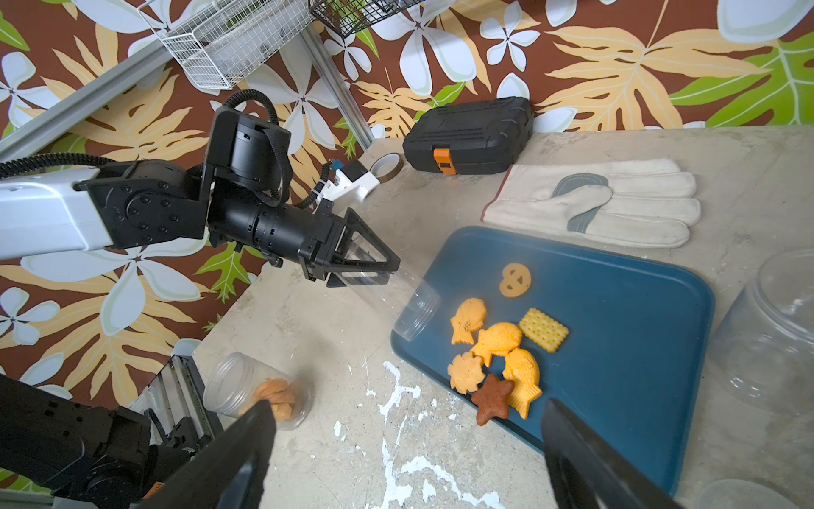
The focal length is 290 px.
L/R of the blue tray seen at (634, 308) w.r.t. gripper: right
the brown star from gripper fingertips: 23.3 centimeters
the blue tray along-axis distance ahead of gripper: 18.4 centimeters
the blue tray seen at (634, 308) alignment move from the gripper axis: right by 23.9 centimeters, down by 9.5 centimeters
